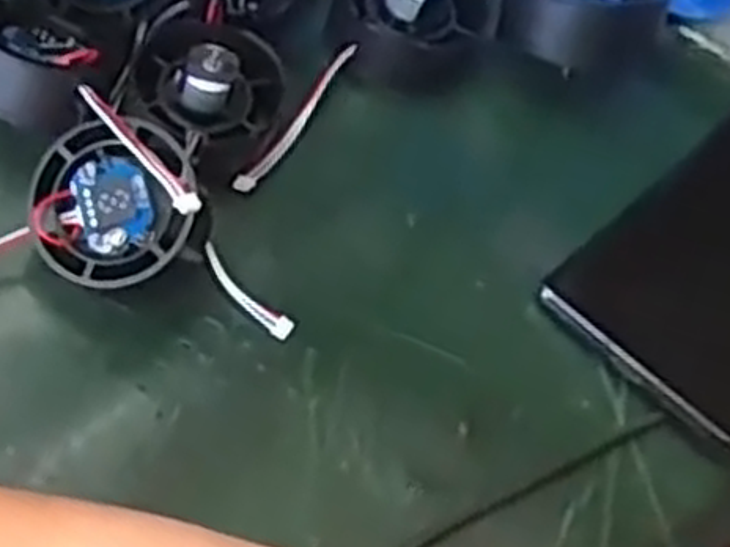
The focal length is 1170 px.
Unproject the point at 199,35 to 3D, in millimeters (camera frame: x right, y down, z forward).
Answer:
(-57, -83, 403)

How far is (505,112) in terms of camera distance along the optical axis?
17.60 inches

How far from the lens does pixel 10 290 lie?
36.0 cm

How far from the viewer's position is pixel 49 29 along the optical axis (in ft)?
1.248

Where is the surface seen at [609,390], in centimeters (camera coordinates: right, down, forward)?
(7.3, 3.7, 39.9)

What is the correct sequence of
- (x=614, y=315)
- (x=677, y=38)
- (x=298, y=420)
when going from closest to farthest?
(x=298, y=420), (x=614, y=315), (x=677, y=38)

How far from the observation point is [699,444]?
15.57 inches

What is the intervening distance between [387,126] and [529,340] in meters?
0.092

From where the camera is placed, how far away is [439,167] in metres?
0.429

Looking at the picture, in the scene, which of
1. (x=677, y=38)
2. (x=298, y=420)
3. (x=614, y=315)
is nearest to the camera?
(x=298, y=420)

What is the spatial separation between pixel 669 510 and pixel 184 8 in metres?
0.221

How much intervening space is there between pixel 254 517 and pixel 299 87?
15.6 cm

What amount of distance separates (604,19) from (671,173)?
0.191ft

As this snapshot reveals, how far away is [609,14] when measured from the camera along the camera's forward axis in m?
0.433

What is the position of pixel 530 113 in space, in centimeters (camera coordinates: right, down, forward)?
(5.7, -5.8, 44.9)

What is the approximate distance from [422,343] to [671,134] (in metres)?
0.130

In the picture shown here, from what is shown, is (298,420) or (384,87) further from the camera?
(384,87)

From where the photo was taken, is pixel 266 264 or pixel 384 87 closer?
pixel 266 264

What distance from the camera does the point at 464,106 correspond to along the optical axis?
445mm

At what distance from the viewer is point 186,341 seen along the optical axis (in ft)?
1.191

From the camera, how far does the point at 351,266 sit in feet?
1.300

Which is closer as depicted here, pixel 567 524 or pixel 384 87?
pixel 567 524

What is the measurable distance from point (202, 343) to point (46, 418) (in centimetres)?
5.4
